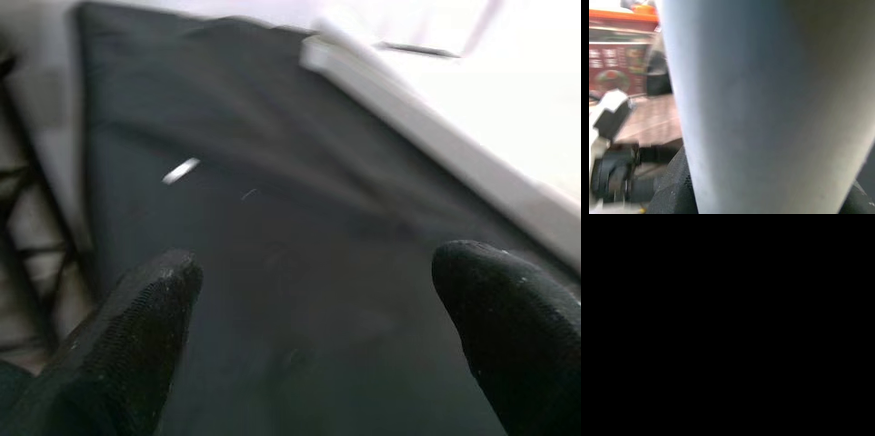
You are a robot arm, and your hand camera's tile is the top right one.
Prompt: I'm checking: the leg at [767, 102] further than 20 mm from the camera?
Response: yes

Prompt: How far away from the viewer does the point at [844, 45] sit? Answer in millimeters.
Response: 42 mm

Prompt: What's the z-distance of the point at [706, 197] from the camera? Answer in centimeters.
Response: 6.7 cm

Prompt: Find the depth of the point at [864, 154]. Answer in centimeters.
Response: 6.1 cm

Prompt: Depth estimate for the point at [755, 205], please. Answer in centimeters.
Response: 6.2 cm

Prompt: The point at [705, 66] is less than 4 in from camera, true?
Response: yes

